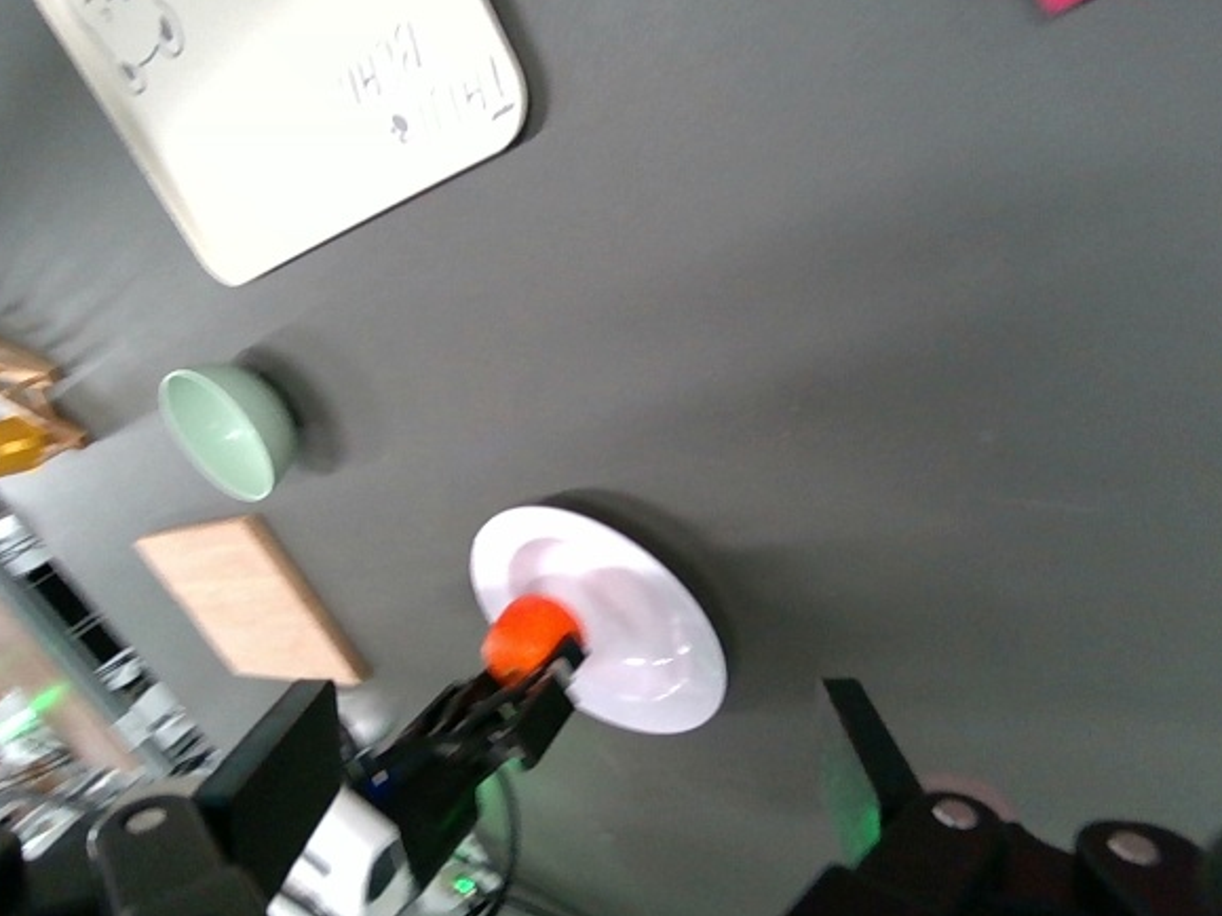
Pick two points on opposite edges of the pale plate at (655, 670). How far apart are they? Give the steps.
Actual size ~ 21.5 cm
Edges: (497, 515), (706, 719)
Size in pixels = sqrt((706 - 497)**2 + (719 - 515)**2) = 292 px
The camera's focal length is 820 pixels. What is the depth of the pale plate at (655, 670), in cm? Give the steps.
Depth = focal length * actual size / size in pixels = 820 * 21.5 / 292 = 60.4 cm
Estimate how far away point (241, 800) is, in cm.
11.5
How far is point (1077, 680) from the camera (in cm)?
45.4
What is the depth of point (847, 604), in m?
0.51
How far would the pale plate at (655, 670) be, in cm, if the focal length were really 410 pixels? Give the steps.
Depth = focal length * actual size / size in pixels = 410 * 21.5 / 292 = 30.2 cm
